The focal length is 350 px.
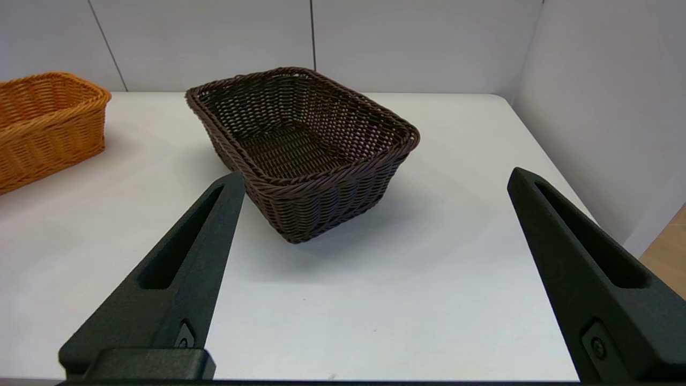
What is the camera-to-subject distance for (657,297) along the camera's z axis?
0.231ft

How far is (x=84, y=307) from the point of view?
307 millimetres

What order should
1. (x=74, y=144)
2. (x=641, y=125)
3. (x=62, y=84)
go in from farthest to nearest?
(x=62, y=84), (x=74, y=144), (x=641, y=125)

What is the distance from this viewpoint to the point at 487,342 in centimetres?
27.5

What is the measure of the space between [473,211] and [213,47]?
1.752 feet

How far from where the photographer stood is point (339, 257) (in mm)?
349

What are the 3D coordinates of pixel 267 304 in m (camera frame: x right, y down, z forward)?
(-0.068, 0.097, 0.307)

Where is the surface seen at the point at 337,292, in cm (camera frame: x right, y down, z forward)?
(-0.6, 8.8, 31.6)

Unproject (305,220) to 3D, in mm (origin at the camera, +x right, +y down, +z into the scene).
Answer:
(-37, 23, 331)

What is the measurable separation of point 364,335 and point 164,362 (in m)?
0.242

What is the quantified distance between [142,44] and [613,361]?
0.769 m

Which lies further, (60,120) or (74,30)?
(74,30)

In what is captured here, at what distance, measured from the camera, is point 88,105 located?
460 mm

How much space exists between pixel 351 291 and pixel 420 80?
0.465 metres

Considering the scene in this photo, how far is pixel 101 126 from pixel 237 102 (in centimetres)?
19.7

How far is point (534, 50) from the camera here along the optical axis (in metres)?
0.578

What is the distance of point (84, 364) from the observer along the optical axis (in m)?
0.062

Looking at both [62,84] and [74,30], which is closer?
[62,84]

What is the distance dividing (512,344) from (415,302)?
8.1 centimetres

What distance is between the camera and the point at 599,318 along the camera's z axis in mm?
75

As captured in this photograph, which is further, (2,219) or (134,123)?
(134,123)

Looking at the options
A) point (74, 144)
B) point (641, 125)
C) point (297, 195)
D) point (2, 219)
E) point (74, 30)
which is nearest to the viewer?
point (297, 195)

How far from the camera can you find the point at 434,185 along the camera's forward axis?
437 mm
